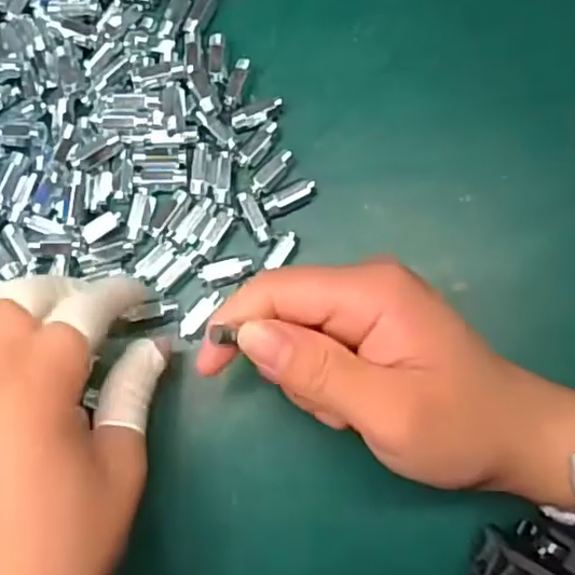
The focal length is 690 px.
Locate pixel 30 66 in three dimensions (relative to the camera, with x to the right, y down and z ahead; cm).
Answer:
(-13.9, -12.0, 35.2)

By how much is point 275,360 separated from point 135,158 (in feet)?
0.47

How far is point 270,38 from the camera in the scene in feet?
1.20

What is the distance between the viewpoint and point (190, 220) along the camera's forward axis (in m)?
0.34

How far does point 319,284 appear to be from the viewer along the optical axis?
26.9cm

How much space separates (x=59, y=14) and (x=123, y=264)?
14.1 cm

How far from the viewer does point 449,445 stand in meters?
0.25

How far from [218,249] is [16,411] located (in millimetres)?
140

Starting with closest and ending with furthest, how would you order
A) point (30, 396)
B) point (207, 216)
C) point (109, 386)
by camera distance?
point (30, 396) → point (109, 386) → point (207, 216)

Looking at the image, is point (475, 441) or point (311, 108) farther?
point (311, 108)

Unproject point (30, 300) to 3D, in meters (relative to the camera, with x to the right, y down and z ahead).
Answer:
(-0.105, 0.005, 0.274)

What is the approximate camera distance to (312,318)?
0.27m

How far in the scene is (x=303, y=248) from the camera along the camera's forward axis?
1.150 feet

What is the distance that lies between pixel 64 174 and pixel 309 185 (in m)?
0.12

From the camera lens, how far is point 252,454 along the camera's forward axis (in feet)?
1.14

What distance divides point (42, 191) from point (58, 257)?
3.6 cm

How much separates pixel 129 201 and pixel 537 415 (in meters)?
0.21

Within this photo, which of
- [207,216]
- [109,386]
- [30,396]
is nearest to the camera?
[30,396]

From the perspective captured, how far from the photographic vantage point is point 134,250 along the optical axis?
0.34m

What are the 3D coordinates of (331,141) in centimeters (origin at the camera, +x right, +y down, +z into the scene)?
(2.2, -7.7, 36.0)

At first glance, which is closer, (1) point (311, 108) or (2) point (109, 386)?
(2) point (109, 386)

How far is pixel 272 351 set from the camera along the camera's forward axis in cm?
26.0
